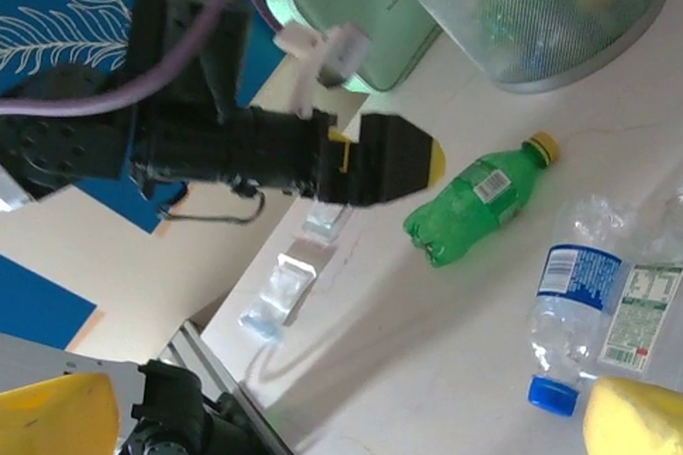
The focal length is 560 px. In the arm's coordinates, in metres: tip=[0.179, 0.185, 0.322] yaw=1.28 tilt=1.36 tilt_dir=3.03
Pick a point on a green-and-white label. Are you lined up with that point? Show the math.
Green-and-white label: at (656, 303)
Where the gripper would land, going straight down: below the picture
Gap right in the picture ≈ 0.026 m
Gap up in the picture ≈ 0.156 m
Picture right, in the arm's axes = (cos(yaw), sin(yaw)) = (cos(1.28), sin(1.28)) = (0.287, 0.958)
Picture up, in the arm's axes = (-sin(yaw), cos(yaw)) = (-0.958, 0.287)
Move = gap right × picture right + gap up × picture up = 0.026 × (0.287, 0.958) + 0.156 × (-0.958, 0.287) = (-0.142, 0.070) m
Target = tip + move = (0.179, 0.185) + (-0.142, 0.070) = (0.037, 0.255) m
Distance to move = √((-0.142)² + 0.070²) = 0.158 m
Lined up (within 0.02 m)? 0.158 ≥ 0.02, so no
